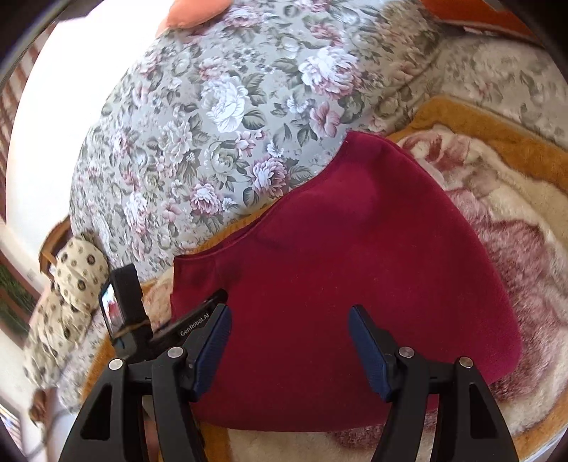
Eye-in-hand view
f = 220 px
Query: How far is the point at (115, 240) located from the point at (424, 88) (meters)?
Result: 0.922 m
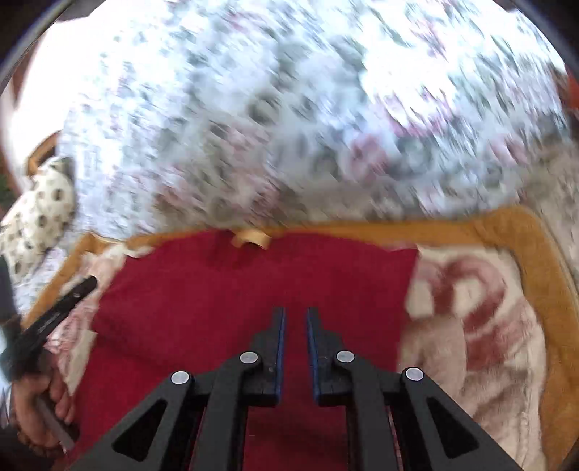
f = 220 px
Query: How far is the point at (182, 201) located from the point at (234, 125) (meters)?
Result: 0.154 m
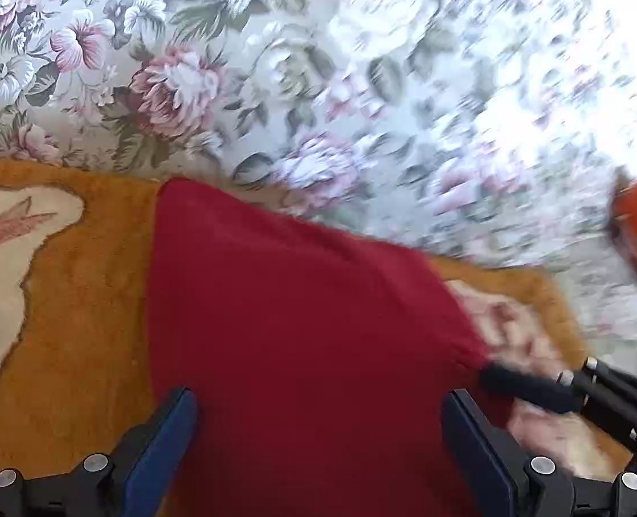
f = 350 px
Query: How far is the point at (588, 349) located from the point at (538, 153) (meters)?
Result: 0.272 m
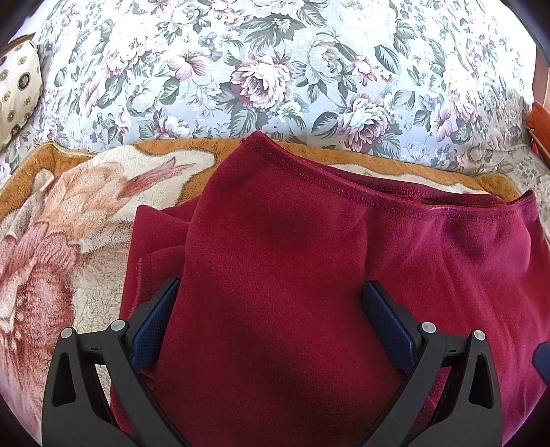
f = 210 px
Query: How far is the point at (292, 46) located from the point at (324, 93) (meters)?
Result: 0.083 m
